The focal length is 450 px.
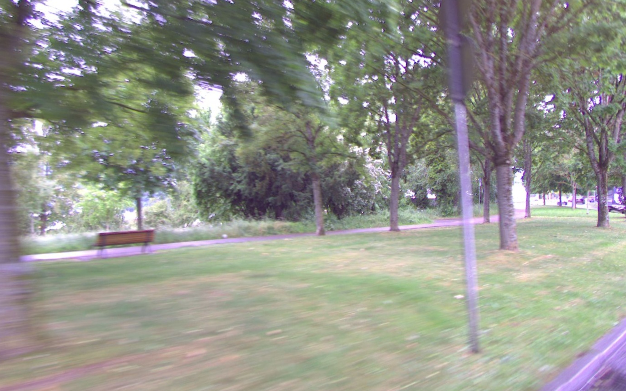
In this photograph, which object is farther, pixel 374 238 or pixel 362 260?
pixel 374 238

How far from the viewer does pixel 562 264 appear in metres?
9.35

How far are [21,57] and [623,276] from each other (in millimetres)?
9527

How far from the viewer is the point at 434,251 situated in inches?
421

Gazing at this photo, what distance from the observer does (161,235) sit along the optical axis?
1899cm

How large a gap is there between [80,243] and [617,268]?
16.6 m

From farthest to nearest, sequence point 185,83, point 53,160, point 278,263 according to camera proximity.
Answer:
1. point 53,160
2. point 278,263
3. point 185,83

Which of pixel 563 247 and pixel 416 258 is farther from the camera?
pixel 563 247

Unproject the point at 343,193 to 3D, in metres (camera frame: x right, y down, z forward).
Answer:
(2.01, -0.14, 29.72)

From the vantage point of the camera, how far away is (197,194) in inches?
1106

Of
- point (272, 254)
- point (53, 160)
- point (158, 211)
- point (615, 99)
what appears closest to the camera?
point (272, 254)

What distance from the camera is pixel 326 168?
27455mm

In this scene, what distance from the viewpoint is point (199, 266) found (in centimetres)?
856

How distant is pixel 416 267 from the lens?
8.31 m

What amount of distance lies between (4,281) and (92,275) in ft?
4.32

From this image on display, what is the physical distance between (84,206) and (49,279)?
92.7 feet

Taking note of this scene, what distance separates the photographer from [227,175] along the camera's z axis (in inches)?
1056

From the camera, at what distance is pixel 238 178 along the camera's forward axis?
26955mm

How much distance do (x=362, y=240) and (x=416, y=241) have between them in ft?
6.01

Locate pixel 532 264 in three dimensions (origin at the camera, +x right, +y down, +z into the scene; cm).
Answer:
(443, 134, 934)

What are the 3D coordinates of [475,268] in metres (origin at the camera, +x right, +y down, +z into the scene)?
(2.98, 1.29, 8.43)

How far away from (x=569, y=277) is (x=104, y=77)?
7.78m
